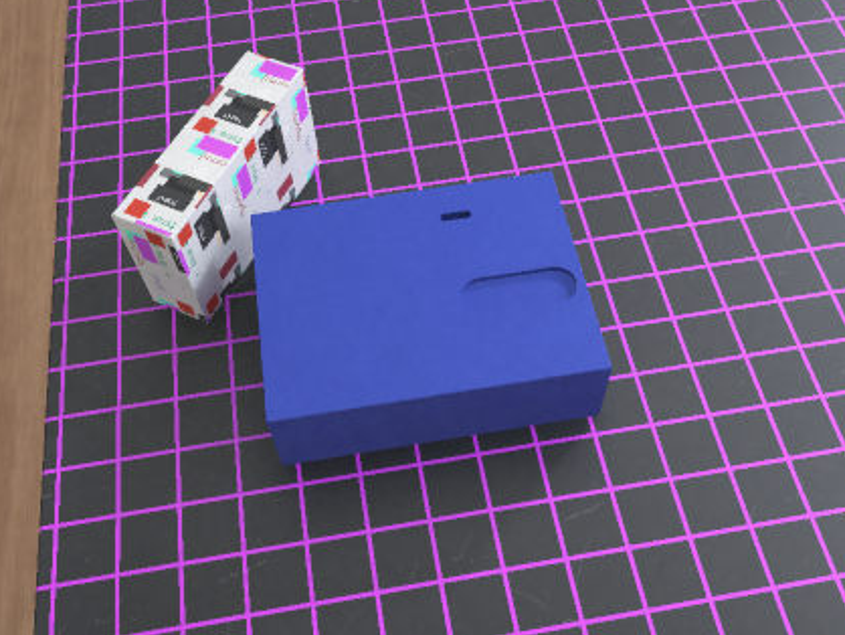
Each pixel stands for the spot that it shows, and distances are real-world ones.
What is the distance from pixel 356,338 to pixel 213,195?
138 mm
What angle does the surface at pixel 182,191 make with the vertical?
90°
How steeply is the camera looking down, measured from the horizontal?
57°
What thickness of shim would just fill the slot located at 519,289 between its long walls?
28 mm
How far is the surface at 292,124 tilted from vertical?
0°
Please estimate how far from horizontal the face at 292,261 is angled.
0°
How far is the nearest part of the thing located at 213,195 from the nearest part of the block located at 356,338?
13 mm
